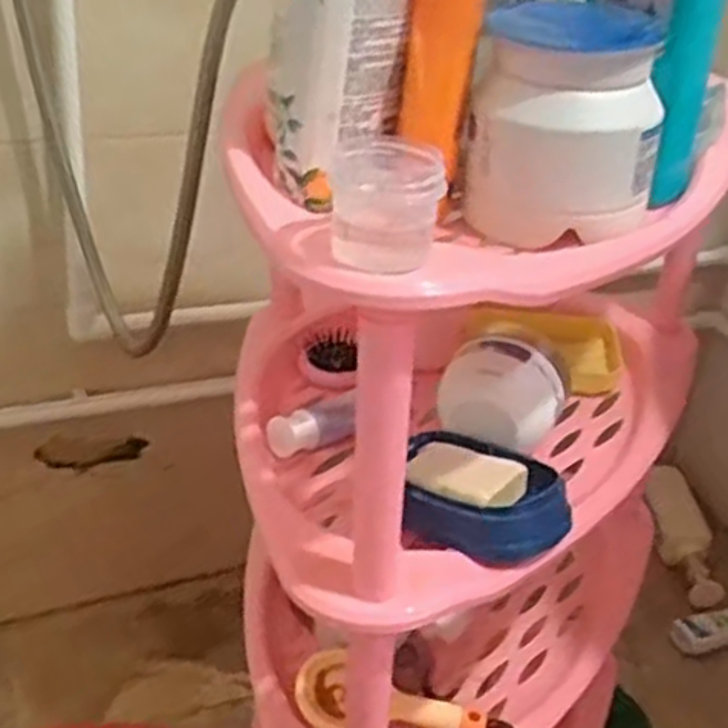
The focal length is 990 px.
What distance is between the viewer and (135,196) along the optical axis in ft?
3.02

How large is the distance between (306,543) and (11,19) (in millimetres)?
529

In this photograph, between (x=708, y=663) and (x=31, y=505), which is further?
(x=708, y=663)

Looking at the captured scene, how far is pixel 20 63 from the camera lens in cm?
86.9

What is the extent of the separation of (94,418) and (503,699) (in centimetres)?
53.6

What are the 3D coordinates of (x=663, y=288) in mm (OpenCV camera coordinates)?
(258, -65, 846)

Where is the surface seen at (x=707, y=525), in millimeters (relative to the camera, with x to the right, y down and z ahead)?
(462, 217, 1313)

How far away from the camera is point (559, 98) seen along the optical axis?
1.704 feet

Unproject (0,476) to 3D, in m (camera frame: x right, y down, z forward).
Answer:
(-0.384, 0.119, 1.068)

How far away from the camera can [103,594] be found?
45.76 inches

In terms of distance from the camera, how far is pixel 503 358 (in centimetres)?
69.0

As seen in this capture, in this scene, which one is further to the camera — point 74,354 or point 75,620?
point 75,620

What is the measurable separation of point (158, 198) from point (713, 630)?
836 mm

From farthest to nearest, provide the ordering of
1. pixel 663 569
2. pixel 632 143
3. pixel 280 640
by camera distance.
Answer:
pixel 663 569, pixel 280 640, pixel 632 143

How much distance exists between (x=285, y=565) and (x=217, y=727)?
555 millimetres

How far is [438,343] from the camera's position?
0.79 m

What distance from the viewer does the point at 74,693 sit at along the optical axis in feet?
3.72

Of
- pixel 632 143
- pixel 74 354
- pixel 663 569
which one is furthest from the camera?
pixel 663 569

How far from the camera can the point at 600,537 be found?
95.2cm

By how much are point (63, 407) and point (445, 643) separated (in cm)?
48.2

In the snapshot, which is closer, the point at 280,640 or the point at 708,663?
the point at 280,640

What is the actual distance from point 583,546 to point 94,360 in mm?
535

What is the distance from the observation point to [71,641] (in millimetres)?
1144
